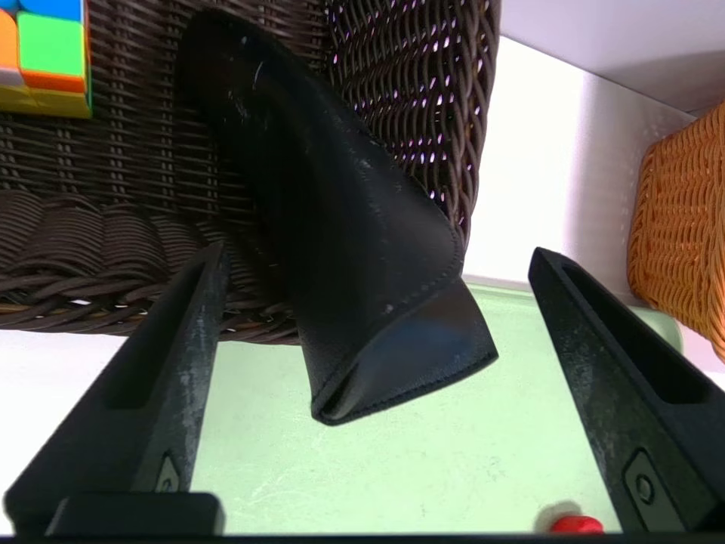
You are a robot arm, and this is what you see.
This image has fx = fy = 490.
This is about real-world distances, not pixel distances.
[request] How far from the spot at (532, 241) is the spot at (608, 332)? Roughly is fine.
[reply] around 0.26 meters
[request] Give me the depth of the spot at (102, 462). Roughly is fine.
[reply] around 0.06 meters
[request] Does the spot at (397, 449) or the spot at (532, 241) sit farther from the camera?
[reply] the spot at (532, 241)
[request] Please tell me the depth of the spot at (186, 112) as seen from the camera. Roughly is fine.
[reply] around 0.23 meters
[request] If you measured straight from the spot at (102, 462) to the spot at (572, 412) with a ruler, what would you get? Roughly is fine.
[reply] around 0.36 meters
